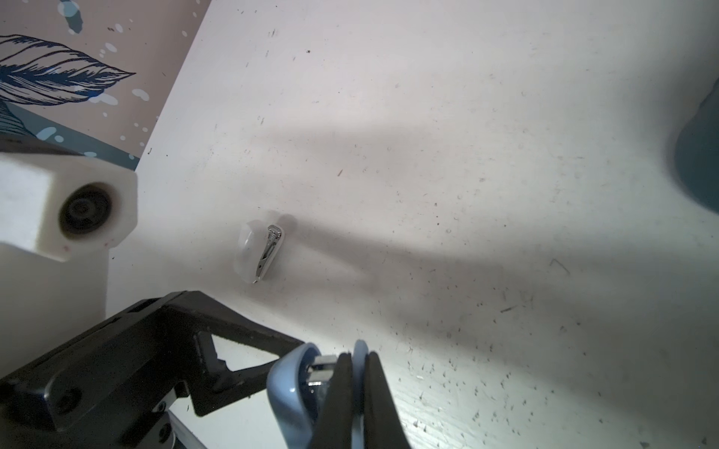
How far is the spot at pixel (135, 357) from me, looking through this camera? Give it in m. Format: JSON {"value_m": 0.119}
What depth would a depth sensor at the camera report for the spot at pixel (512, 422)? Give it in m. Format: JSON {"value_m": 0.162}
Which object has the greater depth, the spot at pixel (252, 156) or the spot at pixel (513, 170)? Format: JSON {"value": "spot at pixel (252, 156)"}
